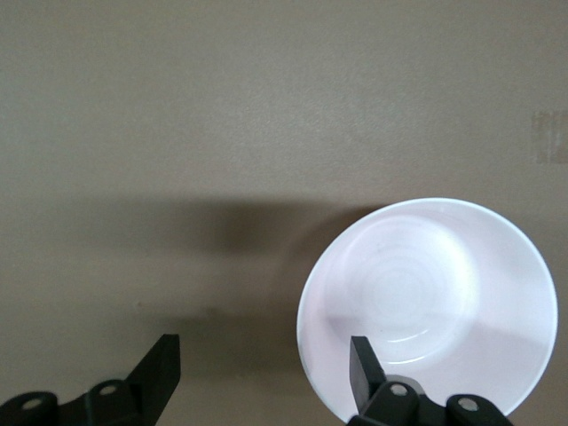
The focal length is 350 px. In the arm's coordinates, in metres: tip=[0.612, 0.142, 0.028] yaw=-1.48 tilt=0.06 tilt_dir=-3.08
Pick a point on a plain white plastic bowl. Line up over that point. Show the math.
Plain white plastic bowl: at (437, 279)
Spot straight below the gripper: (269, 314)
Offset right in the image: about 0.097 m
Offset up in the image: about 0.019 m
Image right, in the arm's axes = (cos(yaw), sin(yaw)) = (cos(-1.48), sin(-1.48)) = (0.091, -0.996)
Image up, in the arm's axes = (-sin(yaw), cos(yaw)) = (0.996, 0.091)
Move = offset right * image right + offset up * image up = 0.097 * (0.091, -0.996) + 0.019 * (0.996, 0.091) = (0.028, -0.095) m
Target = tip + move = (0.612, 0.142) + (0.028, -0.095) = (0.640, 0.047) m
Distance to move = sqrt(0.028^2 + (-0.095)^2) = 0.099 m
Lined up already (within 0.02 m)? 0.099 >= 0.02, so no
